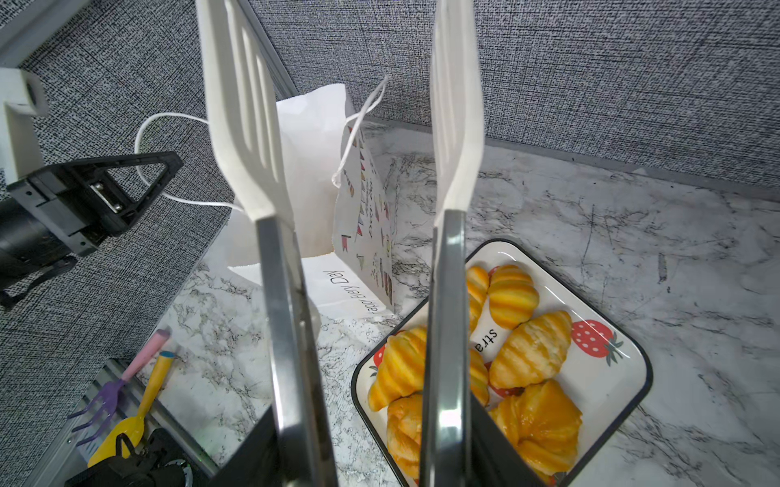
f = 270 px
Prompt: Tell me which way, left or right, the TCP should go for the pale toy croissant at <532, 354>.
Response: Right

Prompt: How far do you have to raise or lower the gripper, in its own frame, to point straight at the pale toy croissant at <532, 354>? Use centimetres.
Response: Down by 20.9 centimetres

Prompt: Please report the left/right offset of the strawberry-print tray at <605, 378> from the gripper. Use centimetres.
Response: Right by 31.0 centimetres

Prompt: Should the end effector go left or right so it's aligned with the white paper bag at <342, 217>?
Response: Left

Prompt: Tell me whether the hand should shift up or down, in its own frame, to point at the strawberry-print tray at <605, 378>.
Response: Down

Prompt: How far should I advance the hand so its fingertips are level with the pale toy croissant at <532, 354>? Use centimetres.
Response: 19.3 centimetres

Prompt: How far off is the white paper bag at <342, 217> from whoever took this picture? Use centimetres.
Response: 26.5 centimetres

